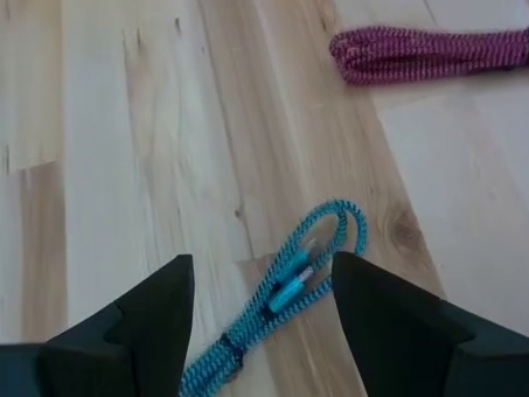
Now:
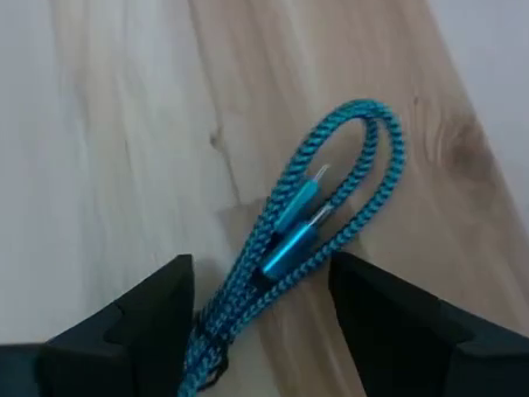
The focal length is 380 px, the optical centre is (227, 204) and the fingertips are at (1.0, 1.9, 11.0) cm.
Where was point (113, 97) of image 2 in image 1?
[171, 178]
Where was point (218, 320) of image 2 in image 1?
[238, 337]
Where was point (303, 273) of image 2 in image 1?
[296, 311]
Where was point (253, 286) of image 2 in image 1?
[262, 316]
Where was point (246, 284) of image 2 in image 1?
[256, 315]
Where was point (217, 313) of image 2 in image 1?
[238, 332]
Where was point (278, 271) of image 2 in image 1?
[279, 308]
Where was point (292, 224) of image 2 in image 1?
[287, 278]
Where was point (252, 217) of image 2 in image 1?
[262, 268]
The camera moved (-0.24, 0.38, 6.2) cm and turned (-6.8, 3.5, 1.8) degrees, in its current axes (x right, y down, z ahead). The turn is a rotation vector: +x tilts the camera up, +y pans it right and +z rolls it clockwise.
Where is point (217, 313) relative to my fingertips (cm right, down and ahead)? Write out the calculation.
Match in image 1: (238, 332)
Lens distortion: small
With the camera's turn undone = (238, 332) rotated by (6.8, -3.5, -1.8) degrees = (218, 283)
Parallax in y = 283 - 313 = -30 px
Pixels from centre = 283 - 204 = 79 px
Depth = (focal length × move down - pixels from centre × move ahead) / parallax = (380 × 0.38 - 79 × 6.2) / (-30) = (144.4 - 489.8) / (-30) = -345.4 / (-30) = 11.5 cm
Right of the camera = (x - centre x) × depth / focal length = (217 - 227) × 11.5 / 380 = -0.3 cm
Down from the camera = (y - centre y) × depth / focal length = (313 - 204) × 11.5 / 380 = 3.3 cm
From the fingertips = (right, down, depth) - fingertips = (-0.3, 3.3, 11.5) - (1.0, 1.9, 11.0) = (-1.3, 1.4, 0.5) cm
Would the fingertips close on that exact spot? maybe
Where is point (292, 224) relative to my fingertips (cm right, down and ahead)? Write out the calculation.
Match in image 1: (287, 278)
Lens distortion: small
With the camera's turn undone = (287, 278) rotated by (6.8, -3.5, -1.8) degrees = (264, 230)
Parallax in x = 264 - 292 = -28 px
Pixels from centre = 264 - 227 = 37 px
Depth = (focal length × move right - pixels from centre × move ahead) / parallax = (380 × (-0.24) - 37 × 6.2) / (-28) = (-91.2 - 229.4) / (-28) = -320.6 / (-28) = 11.5 cm
Right of the camera = (x - centre x) × depth / focal length = (292 - 227) × 11.5 / 380 = 2.0 cm
Down from the camera = (y - centre y) × depth / focal length = (224 - 204) × 11.5 / 380 = 0.6 cm
From the fingertips = (right, down, depth) - fingertips = (2.0, 0.6, 11.5) - (1.0, 1.9, 11.0) = (1.0, -1.3, 0.5) cm
Would the fingertips close on that exact spot? maybe
